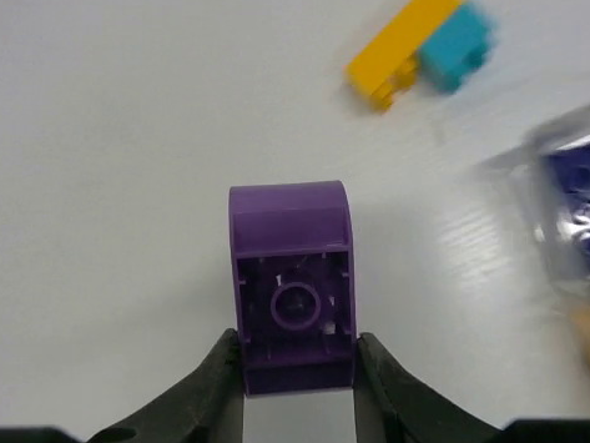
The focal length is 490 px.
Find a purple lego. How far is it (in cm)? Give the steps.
Pixel: (290, 230)
Opposite edges: (287, 185), (299, 390)
Size in the image = √((299 − 287)² + (390 − 185)²) = 205 px
True size ≈ 5.7 cm
Distance from the camera = focal length × true size / size in the image = 490 × 5.7 / 205 = 13.6 cm
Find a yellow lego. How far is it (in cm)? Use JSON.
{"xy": [383, 70], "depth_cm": 23.8}
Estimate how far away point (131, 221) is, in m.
0.30
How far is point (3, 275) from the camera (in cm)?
32.5
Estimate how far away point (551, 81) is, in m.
0.25
